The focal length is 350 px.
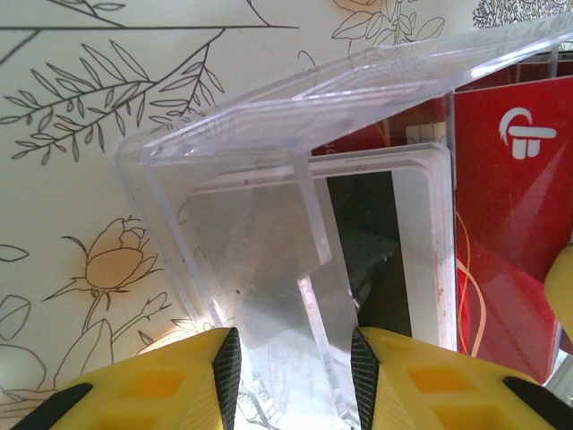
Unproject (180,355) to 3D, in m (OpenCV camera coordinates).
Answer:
(-0.023, 0.029, 0.073)

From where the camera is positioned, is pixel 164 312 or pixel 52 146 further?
pixel 164 312

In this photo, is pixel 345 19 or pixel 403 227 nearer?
pixel 403 227

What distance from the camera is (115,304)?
0.286 feet

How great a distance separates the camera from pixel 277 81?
0.101 m

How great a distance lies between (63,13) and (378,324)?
95 mm

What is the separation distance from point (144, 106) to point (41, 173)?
0.026 m

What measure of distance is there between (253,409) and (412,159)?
0.105 meters

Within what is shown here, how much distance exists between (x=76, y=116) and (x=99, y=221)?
2.4 cm

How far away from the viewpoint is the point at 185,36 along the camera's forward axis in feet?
0.271

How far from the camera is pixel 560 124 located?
75 mm

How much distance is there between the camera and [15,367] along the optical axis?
0.252 ft

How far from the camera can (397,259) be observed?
0.249 ft

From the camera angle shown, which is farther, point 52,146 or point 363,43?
point 363,43

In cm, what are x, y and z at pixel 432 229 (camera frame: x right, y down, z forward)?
(2.9, 0.3, 7.1)

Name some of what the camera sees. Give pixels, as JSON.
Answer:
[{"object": "card holder", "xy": [242, 233]}]

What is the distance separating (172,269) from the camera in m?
0.094

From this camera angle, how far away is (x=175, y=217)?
0.090 meters
